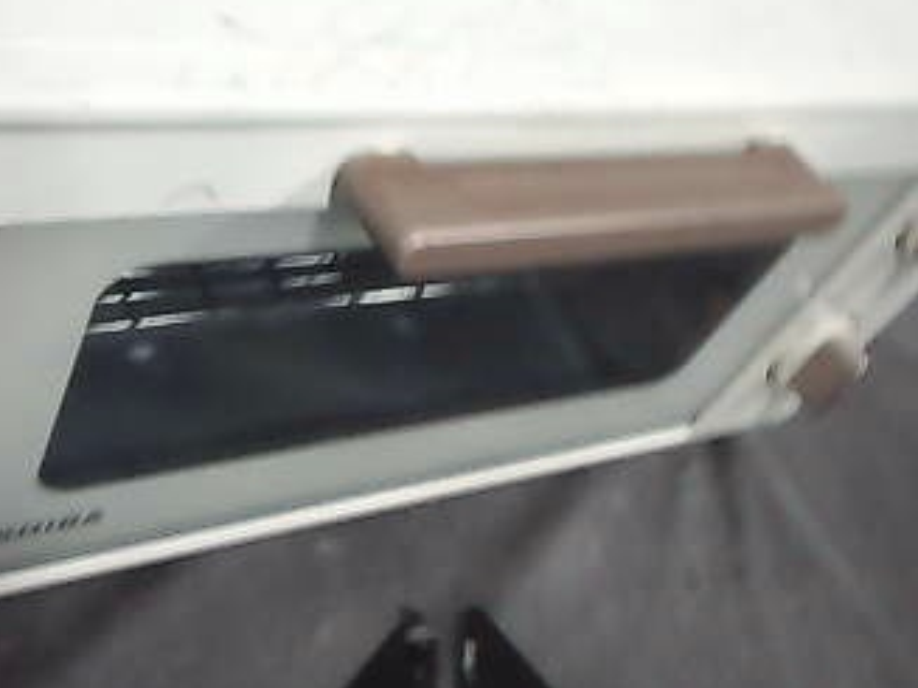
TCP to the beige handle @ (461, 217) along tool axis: 13 cm.
